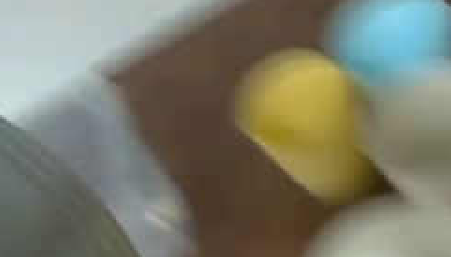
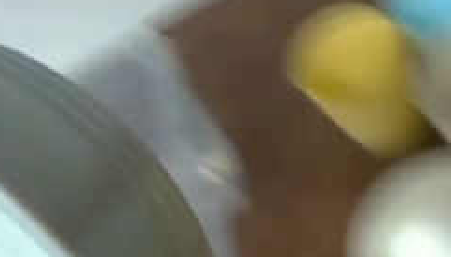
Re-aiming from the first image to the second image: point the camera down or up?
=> down
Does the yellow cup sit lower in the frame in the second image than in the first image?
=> no
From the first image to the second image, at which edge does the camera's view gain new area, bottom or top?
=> bottom
